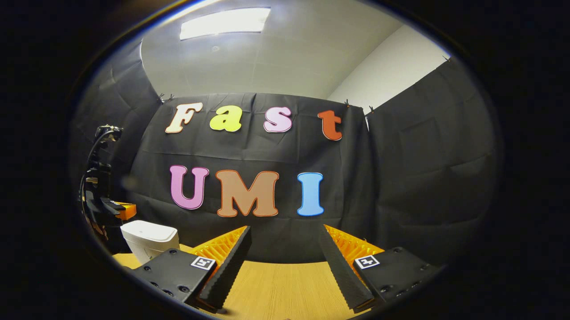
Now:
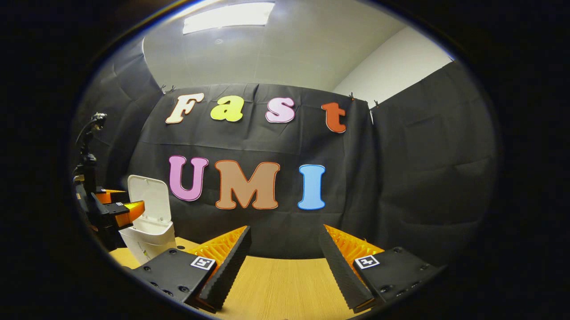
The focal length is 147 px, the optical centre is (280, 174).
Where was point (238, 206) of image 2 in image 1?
[239, 213]
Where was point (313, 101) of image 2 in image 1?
[309, 109]
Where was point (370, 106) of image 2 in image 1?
[365, 112]
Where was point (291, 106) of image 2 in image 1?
[288, 115]
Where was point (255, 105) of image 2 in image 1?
[253, 114]
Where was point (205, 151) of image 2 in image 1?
[205, 161]
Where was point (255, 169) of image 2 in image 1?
[255, 178]
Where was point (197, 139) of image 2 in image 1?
[197, 149]
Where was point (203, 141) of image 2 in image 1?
[203, 151]
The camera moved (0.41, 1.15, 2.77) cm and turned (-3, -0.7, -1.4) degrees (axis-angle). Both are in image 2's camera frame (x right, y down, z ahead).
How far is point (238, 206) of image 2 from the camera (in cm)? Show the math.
Match in image 1: (239, 213)
Lens distortion: too large to triangulate
Depth by eye: about 78.7 cm
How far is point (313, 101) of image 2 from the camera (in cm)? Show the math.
Match in image 1: (309, 109)
Lens distortion: too large to triangulate
Depth by eye: about 99.4 cm
